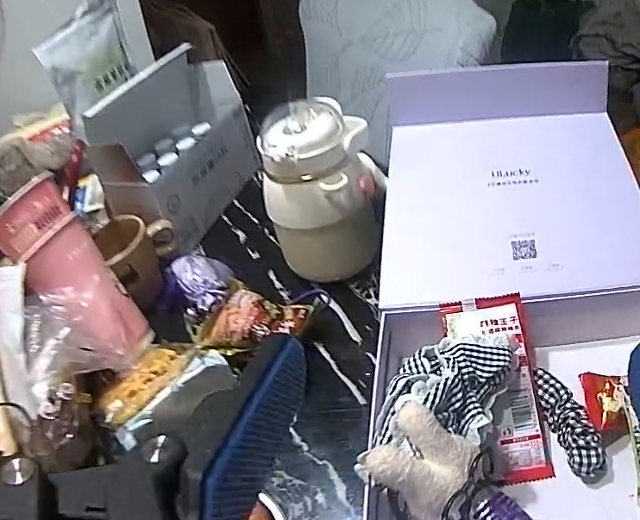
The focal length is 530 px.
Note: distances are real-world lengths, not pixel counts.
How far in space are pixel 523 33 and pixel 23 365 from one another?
201.8cm

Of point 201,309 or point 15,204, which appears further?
point 201,309

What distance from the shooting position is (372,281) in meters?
0.503

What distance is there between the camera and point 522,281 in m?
0.369

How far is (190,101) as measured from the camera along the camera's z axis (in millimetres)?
677

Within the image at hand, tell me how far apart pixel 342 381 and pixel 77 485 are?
355 millimetres

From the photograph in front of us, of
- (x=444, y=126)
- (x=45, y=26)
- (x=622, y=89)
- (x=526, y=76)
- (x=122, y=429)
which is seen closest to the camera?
(x=122, y=429)

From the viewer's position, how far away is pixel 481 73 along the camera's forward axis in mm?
471

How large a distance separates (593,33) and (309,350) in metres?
1.823

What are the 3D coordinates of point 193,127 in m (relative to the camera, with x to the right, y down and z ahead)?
(-0.179, -0.173, 0.697)

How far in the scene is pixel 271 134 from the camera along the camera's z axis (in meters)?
0.440

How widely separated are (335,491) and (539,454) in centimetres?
14.2

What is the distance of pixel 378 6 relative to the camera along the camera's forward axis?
69.2 centimetres

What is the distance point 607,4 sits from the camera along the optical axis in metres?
1.621

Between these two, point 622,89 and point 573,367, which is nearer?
point 573,367

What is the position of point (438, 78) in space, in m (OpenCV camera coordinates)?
(0.111, -0.176, 0.482)

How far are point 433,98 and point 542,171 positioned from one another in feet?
0.442

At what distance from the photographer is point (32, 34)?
779 millimetres

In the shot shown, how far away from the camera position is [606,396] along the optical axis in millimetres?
305

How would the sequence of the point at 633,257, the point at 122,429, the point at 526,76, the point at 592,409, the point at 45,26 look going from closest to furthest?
the point at 592,409 → the point at 633,257 → the point at 122,429 → the point at 526,76 → the point at 45,26

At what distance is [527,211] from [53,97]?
2.757ft

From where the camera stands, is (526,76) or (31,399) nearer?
(31,399)

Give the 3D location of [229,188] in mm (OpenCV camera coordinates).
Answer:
(-118, -88, 667)
